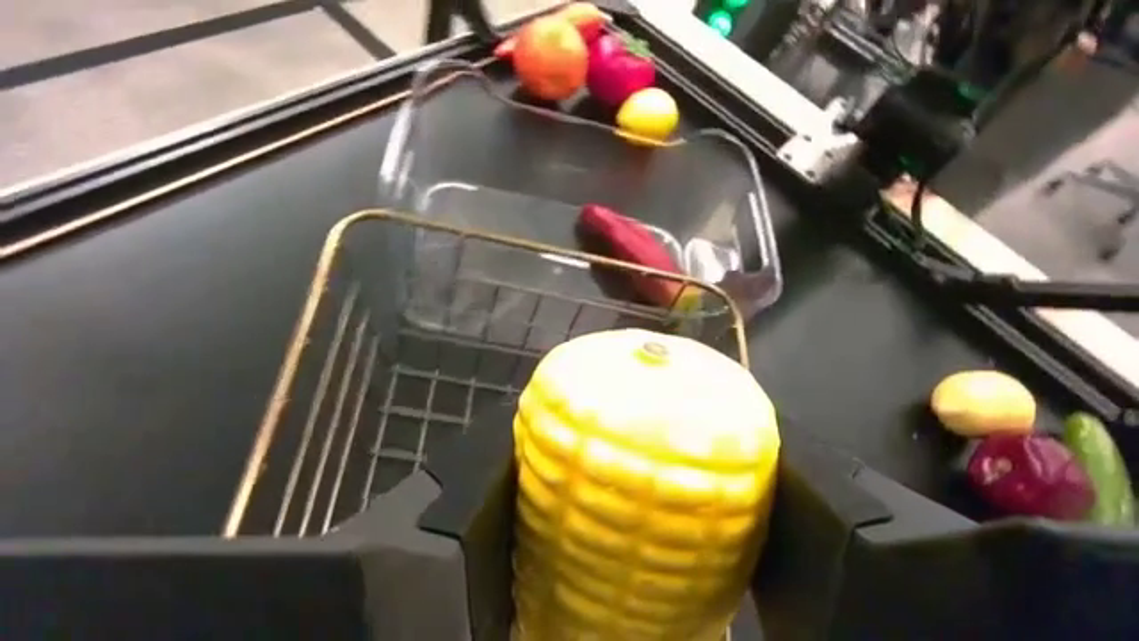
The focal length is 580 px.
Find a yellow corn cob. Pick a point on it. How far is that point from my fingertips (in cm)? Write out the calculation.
Where the fingertips would meet: at (626, 426), depth ~ 11.0 cm
Yellow corn cob: at (645, 465), depth ~ 7.5 cm
Ahead = object depth - fingertip depth = 7.5 - 11.0 = -3.5 cm
Right of the fingertips ~ -0.1 cm
Down from the fingertips ~ -0.1 cm
Straight-line distance = sqrt(ahead**2 + right**2 + down**2) = sqrt((-3.5)**2 + (-0.1)**2 + (-0.1)**2) = 3.5 cm
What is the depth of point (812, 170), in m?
0.596
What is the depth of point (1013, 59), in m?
0.420
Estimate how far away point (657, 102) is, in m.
0.550
